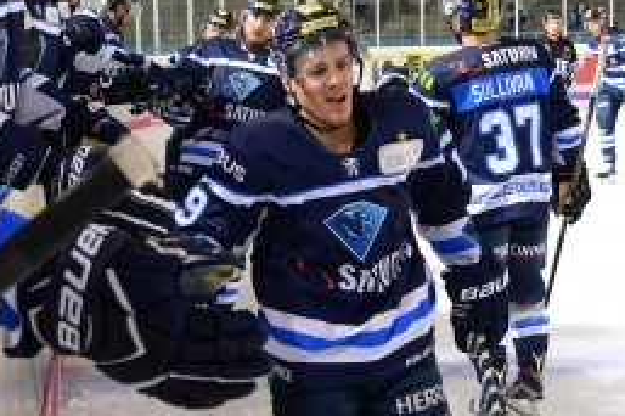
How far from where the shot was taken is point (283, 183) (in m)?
3.12

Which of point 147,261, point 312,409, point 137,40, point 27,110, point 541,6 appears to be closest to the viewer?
point 147,261

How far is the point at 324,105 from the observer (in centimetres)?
320

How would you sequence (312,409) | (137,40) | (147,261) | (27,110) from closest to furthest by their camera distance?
1. (147,261)
2. (312,409)
3. (27,110)
4. (137,40)

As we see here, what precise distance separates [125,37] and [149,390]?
47.3ft

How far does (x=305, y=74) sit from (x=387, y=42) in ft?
46.2

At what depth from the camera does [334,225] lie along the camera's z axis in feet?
10.3

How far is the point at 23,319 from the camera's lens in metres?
1.46

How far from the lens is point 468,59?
16.7 feet

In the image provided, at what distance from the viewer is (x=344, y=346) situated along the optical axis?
10.2ft

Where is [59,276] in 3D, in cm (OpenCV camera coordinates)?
(-24, 7, 140)

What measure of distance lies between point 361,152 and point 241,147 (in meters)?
0.26

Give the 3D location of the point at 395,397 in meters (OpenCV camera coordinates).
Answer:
(0.18, 0.41, 3.15)

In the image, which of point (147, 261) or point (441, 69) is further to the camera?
point (441, 69)

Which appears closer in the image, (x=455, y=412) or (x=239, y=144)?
(x=239, y=144)

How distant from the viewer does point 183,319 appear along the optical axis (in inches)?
53.4

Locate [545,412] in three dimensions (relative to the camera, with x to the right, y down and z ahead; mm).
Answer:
(823, 720, 5058)

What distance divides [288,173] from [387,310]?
0.37 metres

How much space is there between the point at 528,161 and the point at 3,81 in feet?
6.28

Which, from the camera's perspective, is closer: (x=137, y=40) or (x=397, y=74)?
(x=397, y=74)

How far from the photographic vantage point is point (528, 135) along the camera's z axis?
202 inches

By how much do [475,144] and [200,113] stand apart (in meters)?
2.52

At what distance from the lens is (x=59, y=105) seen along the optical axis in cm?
521
